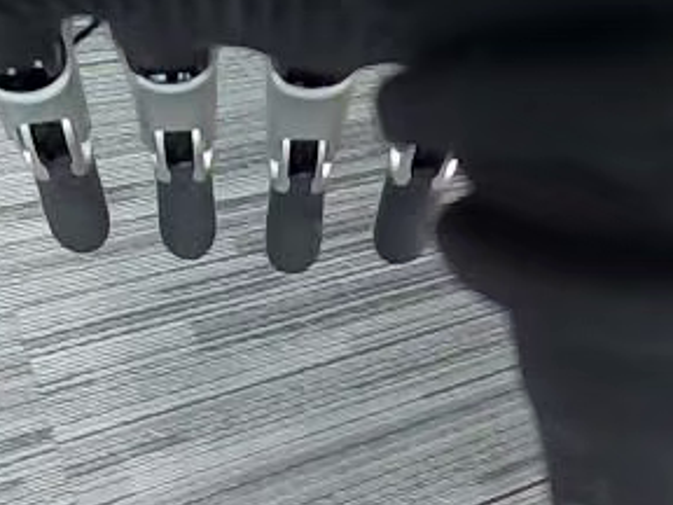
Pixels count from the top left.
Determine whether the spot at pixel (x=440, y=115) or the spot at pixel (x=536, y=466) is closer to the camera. the spot at pixel (x=440, y=115)
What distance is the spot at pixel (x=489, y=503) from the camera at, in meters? approximately 0.628 m
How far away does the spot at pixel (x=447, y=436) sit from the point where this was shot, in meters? approximately 0.645 m
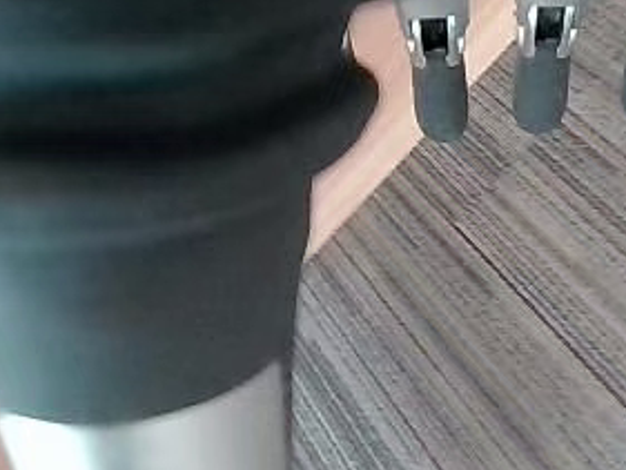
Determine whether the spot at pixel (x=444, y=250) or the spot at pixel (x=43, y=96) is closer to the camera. the spot at pixel (x=43, y=96)
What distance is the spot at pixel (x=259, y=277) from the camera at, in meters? approximately 0.071 m
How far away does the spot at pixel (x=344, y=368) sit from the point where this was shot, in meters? approximately 0.697 m
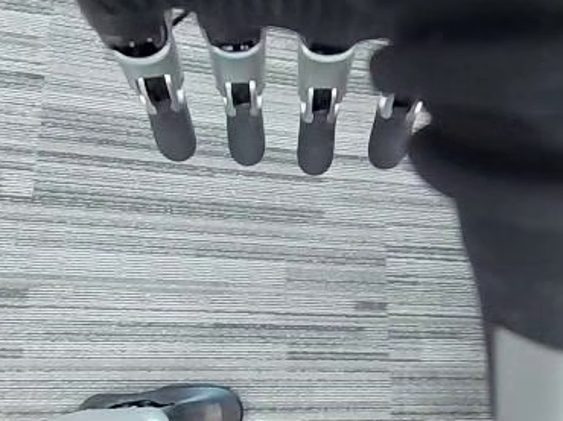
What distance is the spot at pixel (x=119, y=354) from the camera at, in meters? approximately 0.512 m
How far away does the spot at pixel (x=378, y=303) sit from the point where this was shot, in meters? approximately 0.597 m
